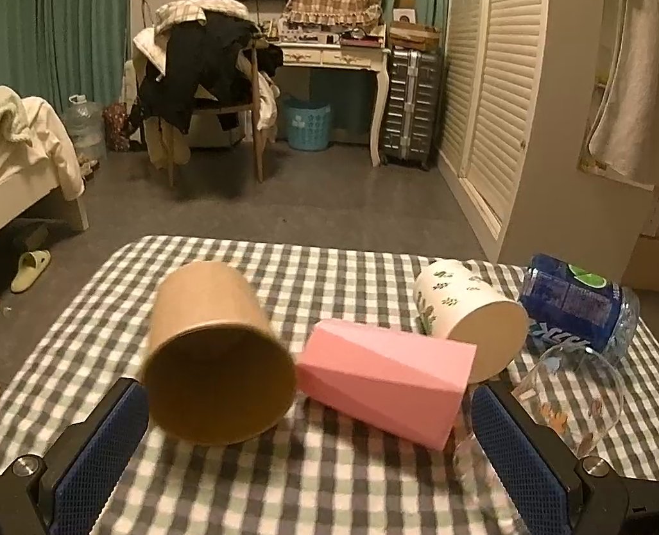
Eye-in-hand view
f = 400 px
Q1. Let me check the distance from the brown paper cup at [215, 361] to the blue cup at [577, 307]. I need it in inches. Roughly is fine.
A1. About 11 inches.

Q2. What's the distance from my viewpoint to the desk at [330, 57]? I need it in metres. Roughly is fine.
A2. About 1.98 metres.

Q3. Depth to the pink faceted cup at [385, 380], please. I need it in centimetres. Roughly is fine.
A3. About 20 centimetres.

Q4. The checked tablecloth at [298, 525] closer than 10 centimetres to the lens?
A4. No.

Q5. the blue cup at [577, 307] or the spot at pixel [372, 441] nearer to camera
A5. The spot at pixel [372, 441].

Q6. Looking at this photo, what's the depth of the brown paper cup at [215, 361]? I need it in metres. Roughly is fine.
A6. About 0.26 metres.

